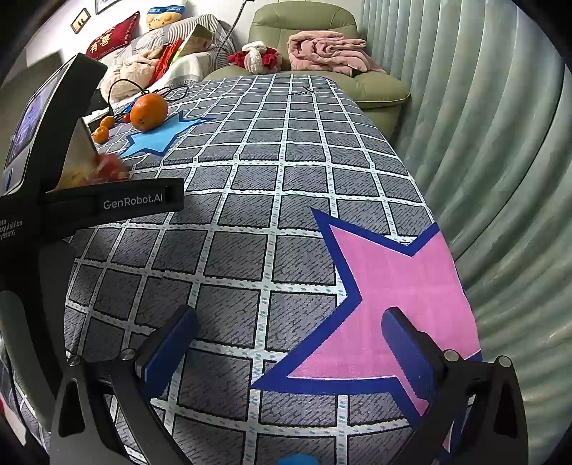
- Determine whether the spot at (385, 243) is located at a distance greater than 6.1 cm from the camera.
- Yes
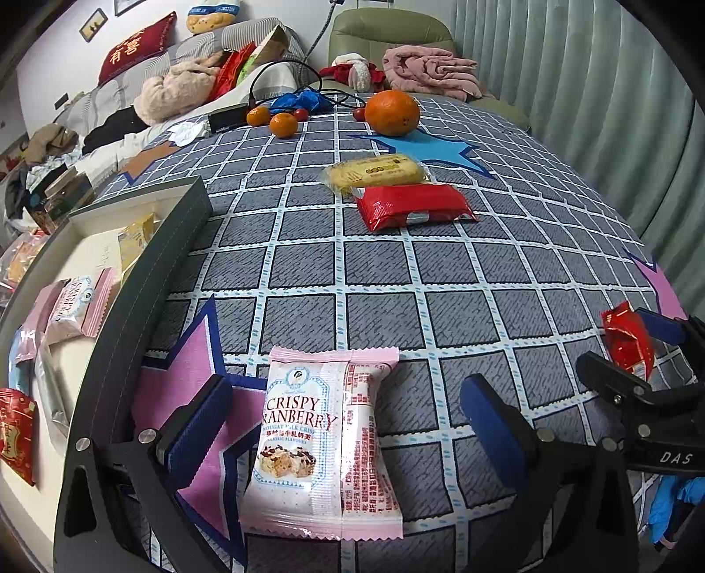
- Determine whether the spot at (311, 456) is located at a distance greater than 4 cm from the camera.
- Yes
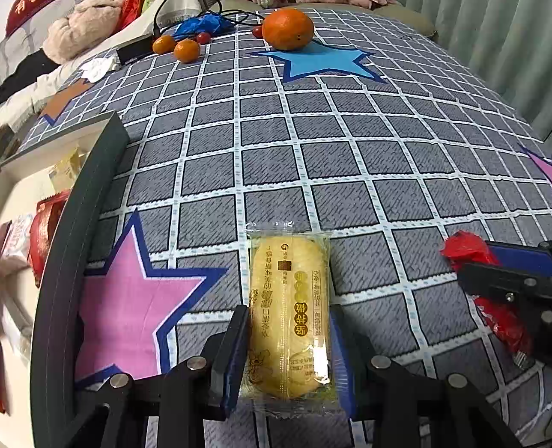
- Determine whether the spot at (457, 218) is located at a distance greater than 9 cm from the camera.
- Yes
